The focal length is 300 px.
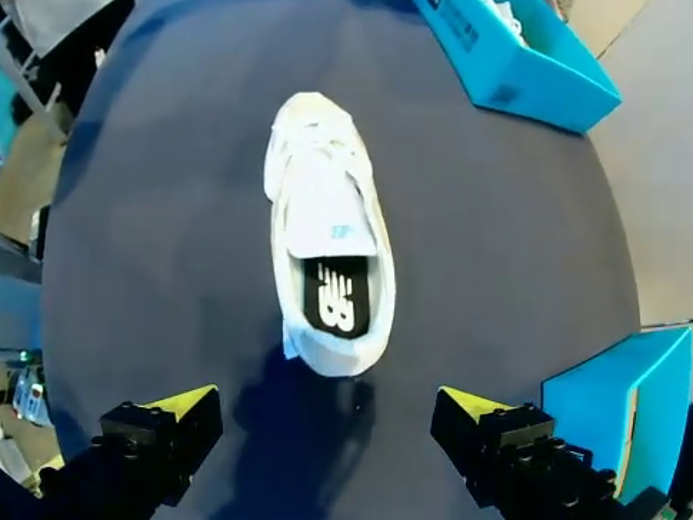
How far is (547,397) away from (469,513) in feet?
0.583

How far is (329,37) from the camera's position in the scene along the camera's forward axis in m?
0.396

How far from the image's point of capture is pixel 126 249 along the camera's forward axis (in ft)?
0.906

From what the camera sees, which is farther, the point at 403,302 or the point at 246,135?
the point at 246,135

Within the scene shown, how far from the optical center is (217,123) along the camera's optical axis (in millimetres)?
329

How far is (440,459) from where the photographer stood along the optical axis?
10.55 inches

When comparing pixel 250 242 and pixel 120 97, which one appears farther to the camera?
pixel 120 97

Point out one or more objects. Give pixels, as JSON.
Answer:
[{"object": "shoe", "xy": [329, 255]}]

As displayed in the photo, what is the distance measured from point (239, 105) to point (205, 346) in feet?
0.983

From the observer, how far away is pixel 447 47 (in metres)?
0.416

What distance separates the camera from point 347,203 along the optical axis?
0.739 ft

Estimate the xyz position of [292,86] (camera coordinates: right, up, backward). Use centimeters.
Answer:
(-7.0, 23.8, -35.7)

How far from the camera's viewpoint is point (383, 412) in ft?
0.901

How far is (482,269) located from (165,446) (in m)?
0.343

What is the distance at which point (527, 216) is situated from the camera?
0.360 meters

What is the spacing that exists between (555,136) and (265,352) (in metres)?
0.582

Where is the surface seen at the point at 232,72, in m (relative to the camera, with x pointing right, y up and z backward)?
(-0.160, 0.278, -0.354)
